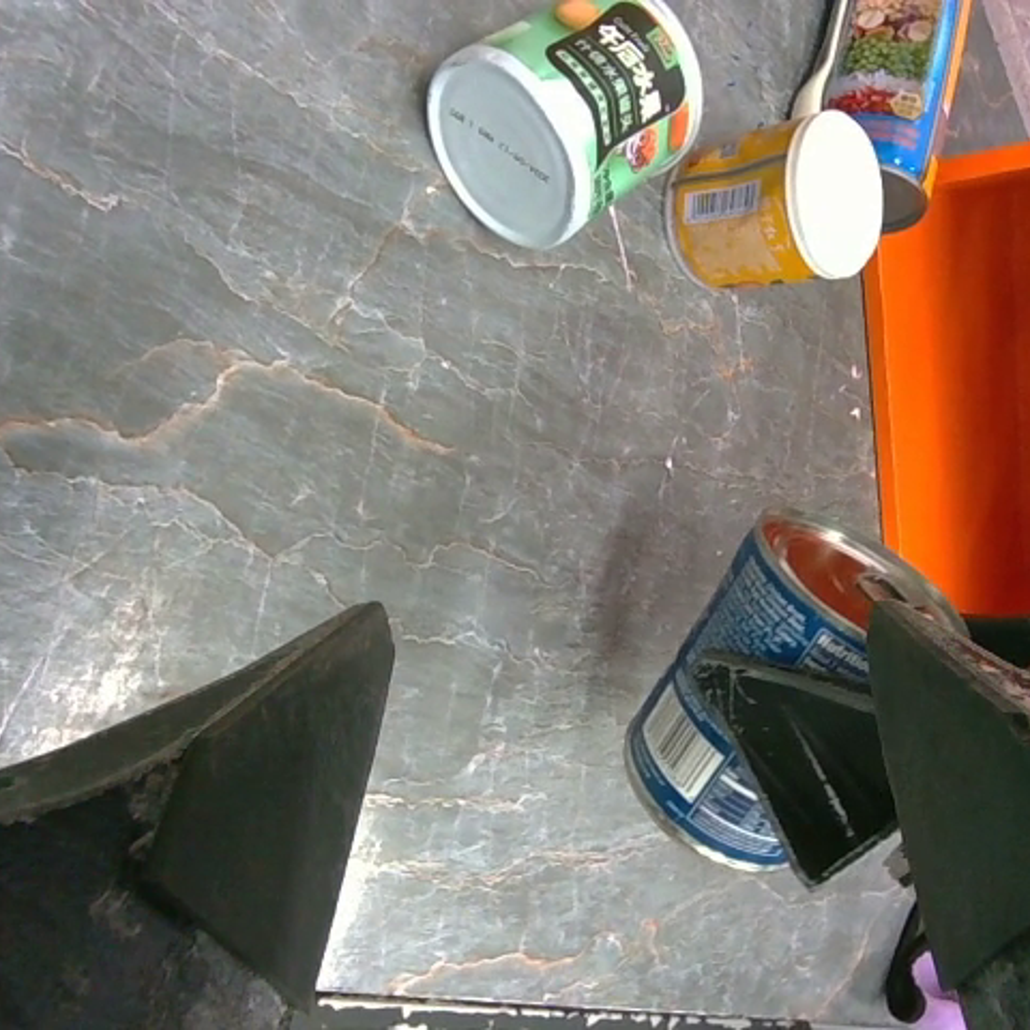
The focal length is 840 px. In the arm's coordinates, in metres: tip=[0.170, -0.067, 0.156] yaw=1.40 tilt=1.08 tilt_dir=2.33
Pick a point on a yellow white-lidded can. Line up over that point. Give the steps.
Yellow white-lidded can: pixel (780, 204)
Going straight down, the gripper lands at: (253, 548)
Gap right in the picture ≈ 0.186 m
Gap up in the picture ≈ 0.124 m
Picture right, in the arm's axes = (cos(yaw), sin(yaw)) = (cos(1.40), sin(1.40)) = (0.170, 0.985)
Picture up, in the arm's axes = (-sin(yaw), cos(yaw)) = (-0.985, 0.170)
Move = gap right × picture right + gap up × picture up = 0.186 × (0.170, 0.985) + 0.124 × (-0.985, 0.170) = (-0.091, 0.204) m
New position = tip + move = (0.170, -0.067) + (-0.091, 0.204) = (0.079, 0.137) m
Length of the move = √((-0.091)² + 0.204²) = 0.223 m
Lined up before moving (within 0.02 m)? 0.223 ≥ 0.02, so no
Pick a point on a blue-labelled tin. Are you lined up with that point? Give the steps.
Blue-labelled tin: pixel (893, 80)
Going straight down, the gripper lands at: (253, 548)
Gap right in the picture ≈ 0.304 m
Gap up in the picture ≈ 0.211 m
Picture right, in the arm's axes = (cos(yaw), sin(yaw)) = (cos(1.40), sin(1.40)) = (0.170, 0.985)
Picture up, in the arm's axes = (-sin(yaw), cos(yaw)) = (-0.985, 0.170)
Move = gap right × picture right + gap up × picture up = 0.304 × (0.170, 0.985) + 0.211 × (-0.985, 0.170) = (-0.156, 0.335) m
New position = tip + move = (0.170, -0.067) + (-0.156, 0.335) = (0.014, 0.268) m
Length of the move = √((-0.156)² + 0.335²) = 0.370 m
Lined up (within 0.02 m)? 0.370 ≥ 0.02, so no
